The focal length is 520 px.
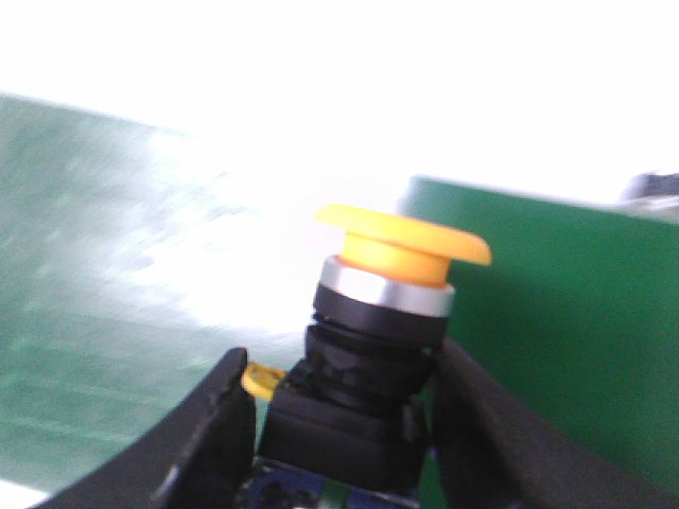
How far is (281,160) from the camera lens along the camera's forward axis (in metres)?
0.21

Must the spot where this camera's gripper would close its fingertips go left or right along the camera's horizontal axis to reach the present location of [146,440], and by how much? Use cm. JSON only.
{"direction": "left", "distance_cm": 3.1}

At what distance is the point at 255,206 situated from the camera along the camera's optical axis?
209mm

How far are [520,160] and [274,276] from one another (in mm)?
146

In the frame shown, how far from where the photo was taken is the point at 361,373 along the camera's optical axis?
9.7 centimetres

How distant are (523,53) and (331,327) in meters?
0.24

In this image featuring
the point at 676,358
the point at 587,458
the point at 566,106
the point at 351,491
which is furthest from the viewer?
the point at 566,106

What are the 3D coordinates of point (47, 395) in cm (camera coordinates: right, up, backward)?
(-11.3, -6.0, -20.6)

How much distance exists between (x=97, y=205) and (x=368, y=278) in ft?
0.51

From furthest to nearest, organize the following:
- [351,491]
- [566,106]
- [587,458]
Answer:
[566,106], [351,491], [587,458]

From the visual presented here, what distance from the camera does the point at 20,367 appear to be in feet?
0.68

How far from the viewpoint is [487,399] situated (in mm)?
87

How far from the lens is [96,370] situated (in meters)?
0.20

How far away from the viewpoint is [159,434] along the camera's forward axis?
0.08 meters

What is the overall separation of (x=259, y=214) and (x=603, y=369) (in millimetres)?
142

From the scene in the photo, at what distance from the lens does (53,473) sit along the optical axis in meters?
0.20

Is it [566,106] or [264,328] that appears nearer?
[264,328]

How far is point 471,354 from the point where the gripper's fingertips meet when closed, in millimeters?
94

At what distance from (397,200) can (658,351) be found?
110 mm

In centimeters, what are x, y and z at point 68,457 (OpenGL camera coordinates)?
(-10.3, -8.3, -20.3)

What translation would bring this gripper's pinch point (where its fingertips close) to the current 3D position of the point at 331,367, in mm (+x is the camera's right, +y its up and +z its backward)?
(-4, 8, 17)

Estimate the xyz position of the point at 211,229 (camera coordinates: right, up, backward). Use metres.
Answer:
(-0.050, 0.005, -0.209)

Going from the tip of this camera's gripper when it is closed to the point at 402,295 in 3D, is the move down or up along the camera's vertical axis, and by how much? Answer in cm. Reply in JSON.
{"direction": "up", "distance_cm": 2.2}

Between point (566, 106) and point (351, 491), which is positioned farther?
point (566, 106)

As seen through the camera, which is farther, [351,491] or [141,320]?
[141,320]

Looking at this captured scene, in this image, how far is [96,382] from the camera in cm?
20.5

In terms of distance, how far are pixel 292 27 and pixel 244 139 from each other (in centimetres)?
11.4
